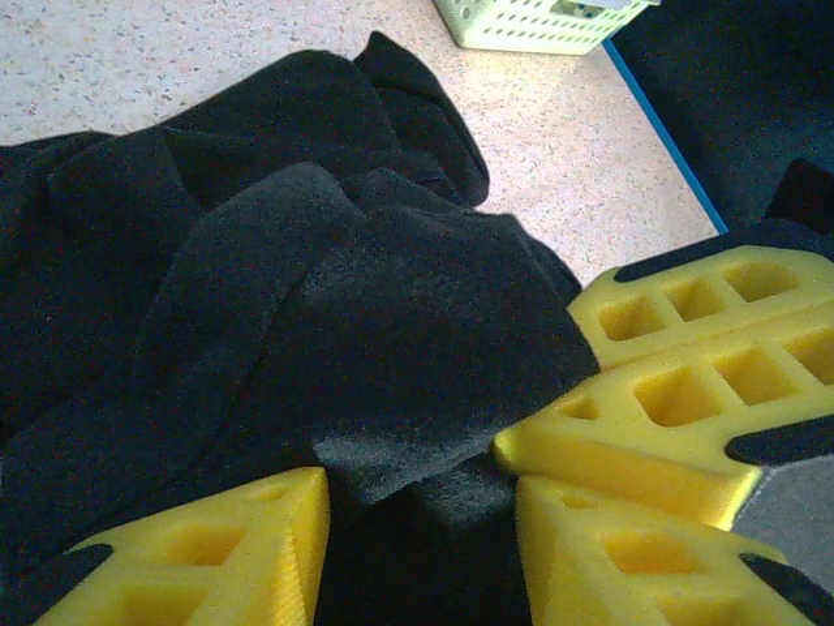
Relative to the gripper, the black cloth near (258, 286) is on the left.
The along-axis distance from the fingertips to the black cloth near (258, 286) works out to 2.8 centimeters.
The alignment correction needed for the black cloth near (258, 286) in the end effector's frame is 3.5 centimeters left and 3.0 centimeters up.
